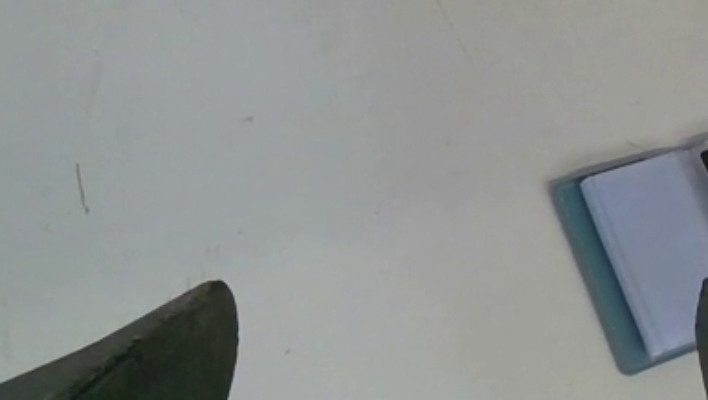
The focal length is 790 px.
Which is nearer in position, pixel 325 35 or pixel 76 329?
pixel 76 329

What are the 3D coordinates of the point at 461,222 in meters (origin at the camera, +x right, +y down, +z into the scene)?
(0.055, 0.012, 0.397)

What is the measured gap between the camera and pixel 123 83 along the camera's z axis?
0.413 metres

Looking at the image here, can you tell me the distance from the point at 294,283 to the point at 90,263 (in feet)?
0.304

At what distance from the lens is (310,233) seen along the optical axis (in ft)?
1.288

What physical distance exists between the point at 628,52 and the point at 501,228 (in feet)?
0.437

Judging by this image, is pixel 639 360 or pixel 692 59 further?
pixel 692 59

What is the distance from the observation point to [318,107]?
414 mm

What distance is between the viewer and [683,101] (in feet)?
1.397

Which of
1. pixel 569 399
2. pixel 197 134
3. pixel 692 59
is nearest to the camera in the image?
pixel 569 399

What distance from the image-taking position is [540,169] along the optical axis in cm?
40.8

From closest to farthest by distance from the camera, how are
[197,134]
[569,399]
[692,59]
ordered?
[569,399], [197,134], [692,59]

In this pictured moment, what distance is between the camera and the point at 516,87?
0.424 m

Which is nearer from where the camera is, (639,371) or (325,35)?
(639,371)

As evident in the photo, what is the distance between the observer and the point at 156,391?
4.55 inches

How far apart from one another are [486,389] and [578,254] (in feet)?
0.275

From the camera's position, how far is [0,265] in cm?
38.2

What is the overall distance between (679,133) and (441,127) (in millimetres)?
135

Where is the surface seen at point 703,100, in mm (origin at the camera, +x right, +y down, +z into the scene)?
(200, -57, 426)

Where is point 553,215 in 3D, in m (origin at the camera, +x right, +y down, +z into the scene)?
(0.104, 0.008, 0.401)

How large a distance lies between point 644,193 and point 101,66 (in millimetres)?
284

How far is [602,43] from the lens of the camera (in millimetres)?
435

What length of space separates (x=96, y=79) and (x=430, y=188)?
17.4cm
